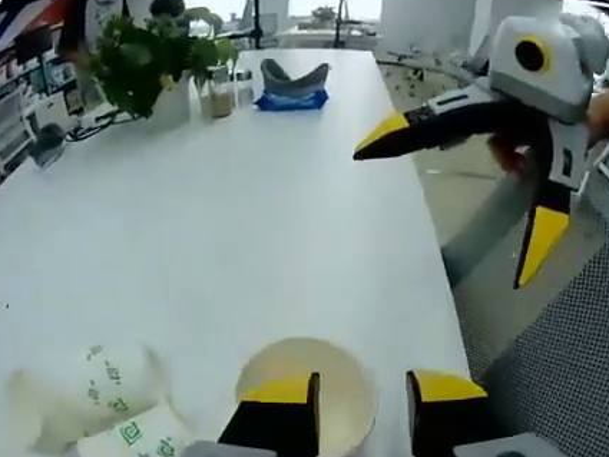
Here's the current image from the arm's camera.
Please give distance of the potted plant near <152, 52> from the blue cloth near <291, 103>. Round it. ~36 cm
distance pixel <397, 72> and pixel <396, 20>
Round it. ~103 cm
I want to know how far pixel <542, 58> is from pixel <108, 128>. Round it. ~101 cm
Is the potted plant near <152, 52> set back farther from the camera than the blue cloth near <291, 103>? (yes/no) no
